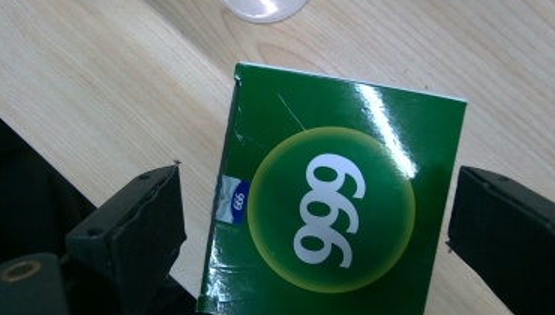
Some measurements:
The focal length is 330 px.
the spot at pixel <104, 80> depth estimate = 192 mm.
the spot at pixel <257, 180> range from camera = 105 mm.
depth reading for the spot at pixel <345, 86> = 101 mm.
